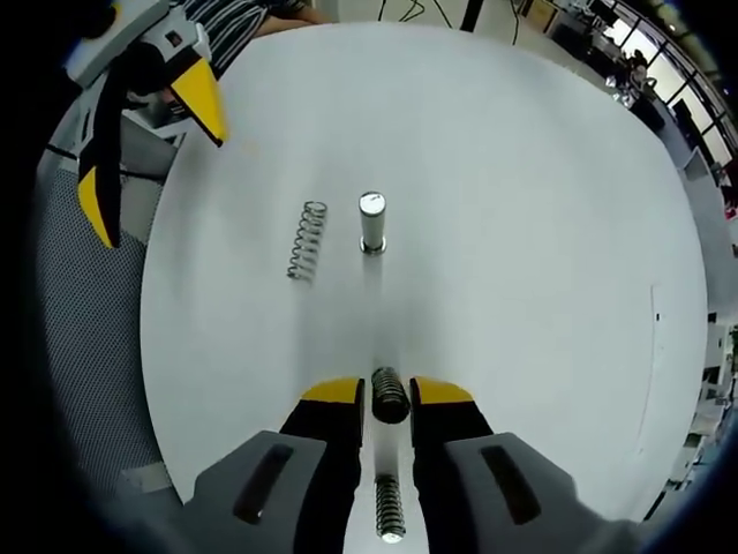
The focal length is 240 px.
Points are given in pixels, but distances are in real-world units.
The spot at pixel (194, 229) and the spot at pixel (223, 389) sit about 12.9 centimetres from each other.
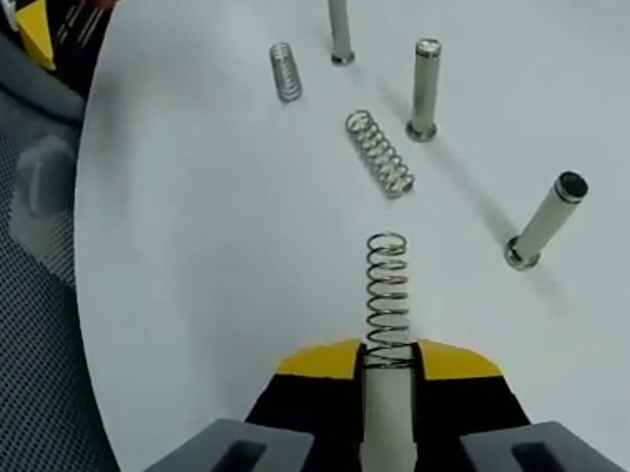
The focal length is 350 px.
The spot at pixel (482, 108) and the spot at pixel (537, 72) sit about 6.9 centimetres from each other.
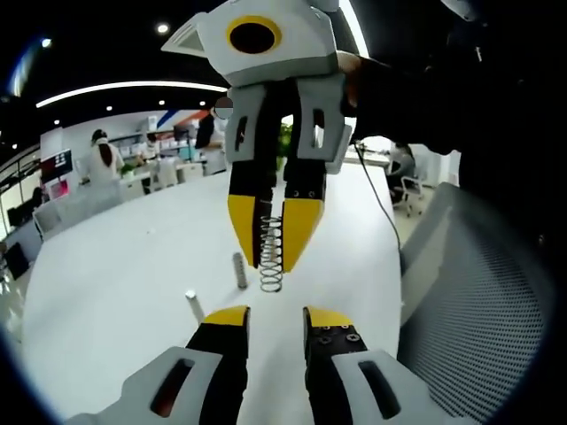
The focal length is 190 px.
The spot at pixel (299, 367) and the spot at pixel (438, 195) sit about 35.4 centimetres from each other.
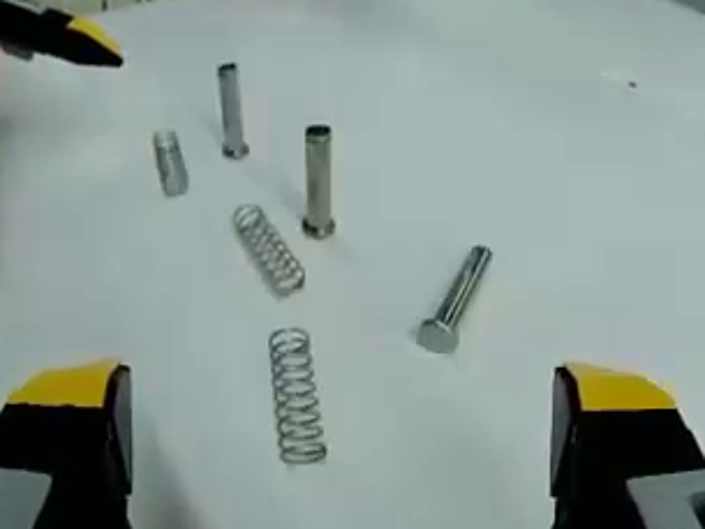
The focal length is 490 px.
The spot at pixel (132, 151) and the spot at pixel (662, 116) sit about 44.2 centimetres from each other.
